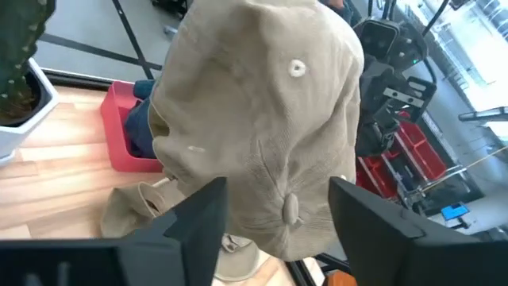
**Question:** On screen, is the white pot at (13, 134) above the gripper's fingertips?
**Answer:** Yes

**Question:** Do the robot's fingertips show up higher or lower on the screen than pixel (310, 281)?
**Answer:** Higher

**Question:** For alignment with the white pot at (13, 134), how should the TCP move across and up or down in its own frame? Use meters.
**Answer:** Left by 0.283 meters / down by 0.031 meters

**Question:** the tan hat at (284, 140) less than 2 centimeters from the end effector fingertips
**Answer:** No

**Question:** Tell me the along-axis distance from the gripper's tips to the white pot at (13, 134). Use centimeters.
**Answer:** About 17.5 centimeters

